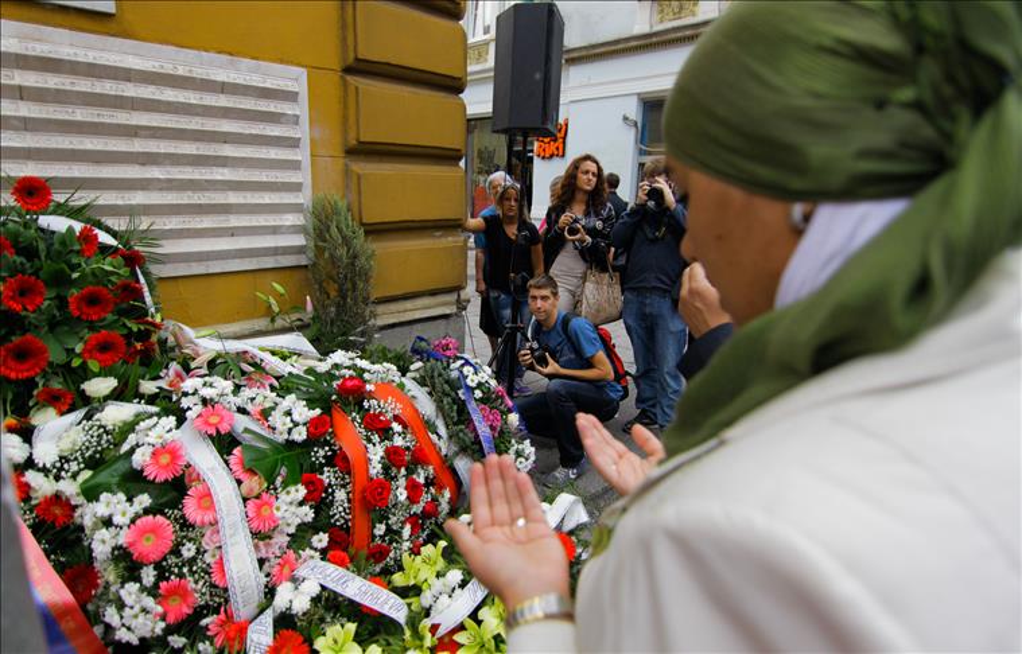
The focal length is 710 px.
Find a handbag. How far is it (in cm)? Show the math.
Location: (599, 296)
Edge pixels: (598, 324), (599, 269)
Size in the image = sqrt((599 - 598)^2 + (324 - 269)^2) = 55 px
Physical size: about 28.1 cm
Depth = focal length * physical size / size in the image = 710 * 28.1 / 55 = 362.7 cm
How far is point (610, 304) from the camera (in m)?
3.609
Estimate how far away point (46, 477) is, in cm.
131.8
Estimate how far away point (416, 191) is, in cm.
314.6
